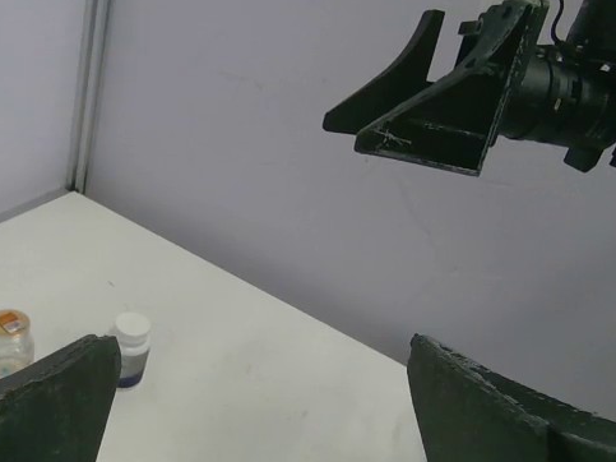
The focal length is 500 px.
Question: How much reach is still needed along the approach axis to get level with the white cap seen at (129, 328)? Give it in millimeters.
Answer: 230 mm

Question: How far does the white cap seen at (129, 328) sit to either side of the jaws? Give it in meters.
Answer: Left: 0.145 m

